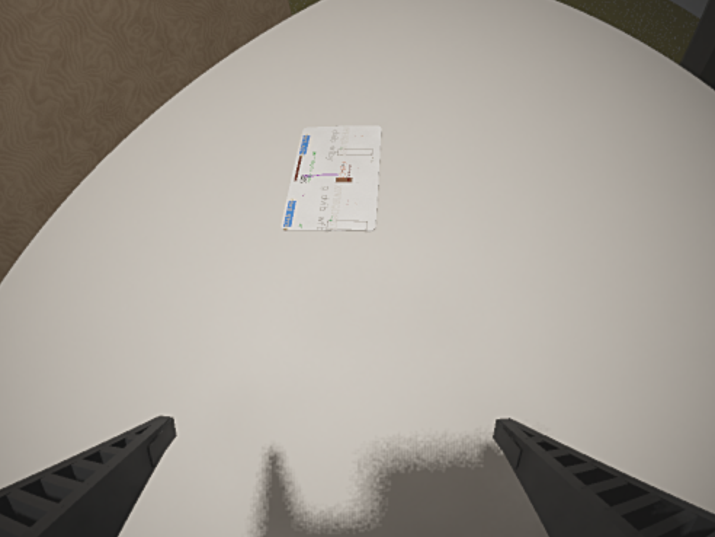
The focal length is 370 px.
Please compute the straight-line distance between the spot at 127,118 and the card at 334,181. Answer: about 21.0 in
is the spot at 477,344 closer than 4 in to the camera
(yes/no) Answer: no
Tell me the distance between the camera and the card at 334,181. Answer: about 8.7 in
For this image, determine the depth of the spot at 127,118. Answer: about 20.8 in
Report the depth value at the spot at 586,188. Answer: about 8.2 in
